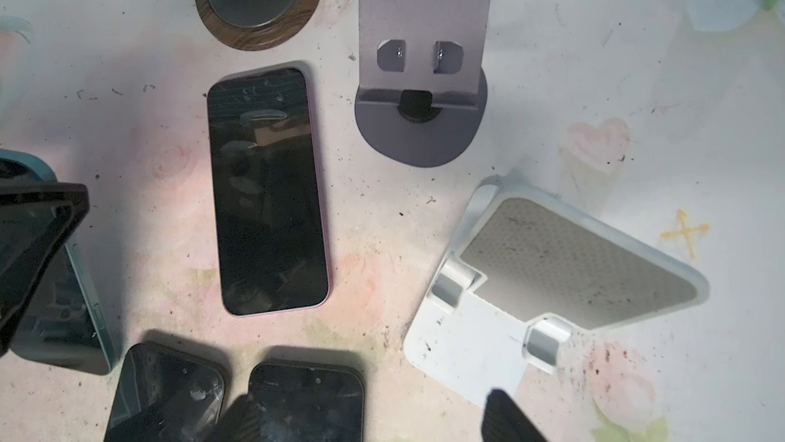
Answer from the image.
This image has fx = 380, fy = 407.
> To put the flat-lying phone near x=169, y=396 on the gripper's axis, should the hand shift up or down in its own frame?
down
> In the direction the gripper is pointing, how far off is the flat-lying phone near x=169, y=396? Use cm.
10 cm
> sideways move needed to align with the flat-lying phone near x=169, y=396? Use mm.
120 mm left
